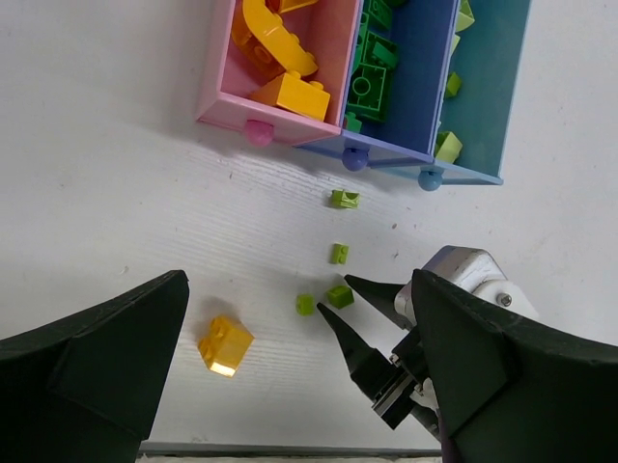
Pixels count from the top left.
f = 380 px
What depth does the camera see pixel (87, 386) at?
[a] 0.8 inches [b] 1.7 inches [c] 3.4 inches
c

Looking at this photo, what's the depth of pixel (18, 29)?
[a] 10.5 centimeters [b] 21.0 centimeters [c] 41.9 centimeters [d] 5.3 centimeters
b

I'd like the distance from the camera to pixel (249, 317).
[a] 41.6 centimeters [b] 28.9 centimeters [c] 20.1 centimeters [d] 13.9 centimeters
b

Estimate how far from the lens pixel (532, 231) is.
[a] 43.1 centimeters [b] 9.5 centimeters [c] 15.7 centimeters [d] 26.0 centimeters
a

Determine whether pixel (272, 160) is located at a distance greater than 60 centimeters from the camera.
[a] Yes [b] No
b

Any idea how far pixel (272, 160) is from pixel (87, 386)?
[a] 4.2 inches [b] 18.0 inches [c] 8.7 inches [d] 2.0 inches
c

